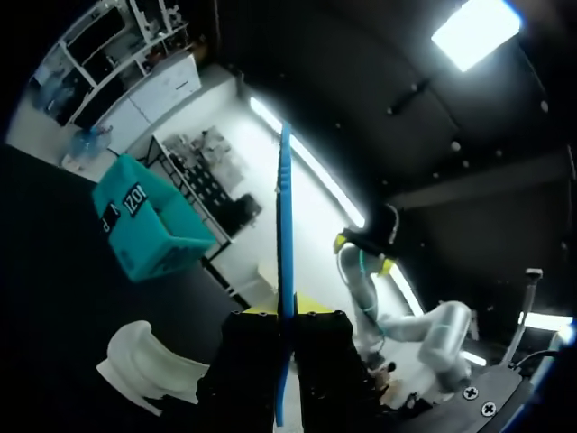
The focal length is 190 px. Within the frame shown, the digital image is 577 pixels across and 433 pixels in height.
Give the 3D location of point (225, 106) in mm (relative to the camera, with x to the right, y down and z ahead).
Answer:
(-1287, -2319, 3207)

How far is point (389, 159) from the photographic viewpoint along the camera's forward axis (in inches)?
100.49

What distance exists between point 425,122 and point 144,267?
257.2 cm

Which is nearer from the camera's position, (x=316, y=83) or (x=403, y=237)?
(x=316, y=83)

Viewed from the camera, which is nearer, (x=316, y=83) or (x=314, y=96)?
(x=316, y=83)

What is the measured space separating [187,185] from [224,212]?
2.373 ft

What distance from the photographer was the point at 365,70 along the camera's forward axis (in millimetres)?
1665

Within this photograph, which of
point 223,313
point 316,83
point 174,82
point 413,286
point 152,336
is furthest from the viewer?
point 413,286

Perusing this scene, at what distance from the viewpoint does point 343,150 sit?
10.415 ft

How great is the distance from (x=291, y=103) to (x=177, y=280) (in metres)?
3.500

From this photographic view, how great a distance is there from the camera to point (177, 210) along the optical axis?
70.0 cm

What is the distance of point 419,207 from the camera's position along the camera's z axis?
2650mm

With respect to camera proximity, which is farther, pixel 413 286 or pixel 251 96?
pixel 413 286

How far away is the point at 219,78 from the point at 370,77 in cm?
263.3

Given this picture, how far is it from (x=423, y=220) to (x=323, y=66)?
299.4 cm

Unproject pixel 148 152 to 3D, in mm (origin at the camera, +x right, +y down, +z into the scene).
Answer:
(-2578, -1252, 2614)

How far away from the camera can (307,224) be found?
324.7 cm

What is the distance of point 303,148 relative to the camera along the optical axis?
288.6 cm

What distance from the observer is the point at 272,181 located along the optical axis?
3206 mm

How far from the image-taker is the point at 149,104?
6.109 feet

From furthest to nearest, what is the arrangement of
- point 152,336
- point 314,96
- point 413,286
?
point 413,286
point 314,96
point 152,336

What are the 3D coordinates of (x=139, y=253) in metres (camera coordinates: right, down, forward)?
(-0.312, 0.066, 0.302)

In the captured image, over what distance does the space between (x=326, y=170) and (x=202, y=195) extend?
1956 mm
